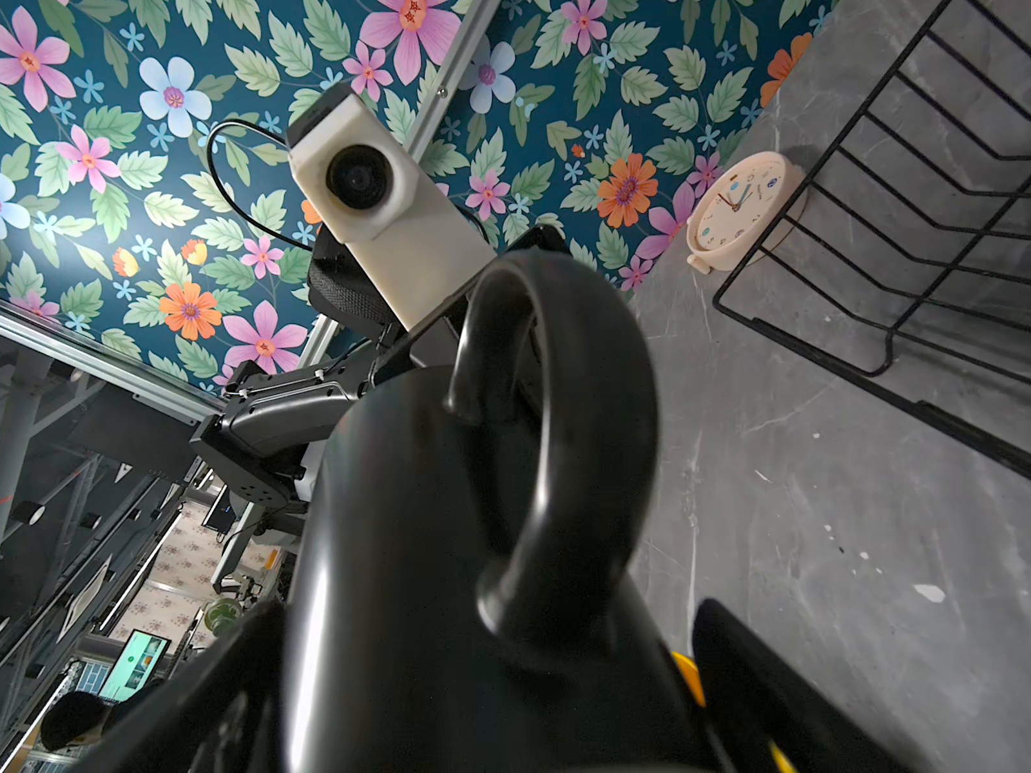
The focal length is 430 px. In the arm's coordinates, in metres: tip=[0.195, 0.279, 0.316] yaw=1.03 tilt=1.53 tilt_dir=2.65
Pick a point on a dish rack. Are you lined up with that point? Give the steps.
Dish rack: pixel (947, 291)
Where the gripper would land if it went straight down: (479, 619)
Error right in the picture ≈ 0.178 m
Error up in the picture ≈ 0.240 m
Picture right, in the arm's axes = (cos(yaw), sin(yaw)) = (cos(1.03), sin(1.03)) = (0.515, 0.857)
Picture up, in the arm's axes = (-sin(yaw), cos(yaw)) = (-0.857, 0.515)
Move = error right × picture right + error up × picture up = 0.178 × (0.515, 0.857) + 0.240 × (-0.857, 0.515) = (-0.114, 0.276) m
Goal = tip + move = (0.195, 0.279) + (-0.114, 0.276) = (0.081, 0.555) m
Distance to move = √((-0.114)² + 0.276²) = 0.299 m
Lined up (within 0.02 m)? 0.299 ≥ 0.02, so no
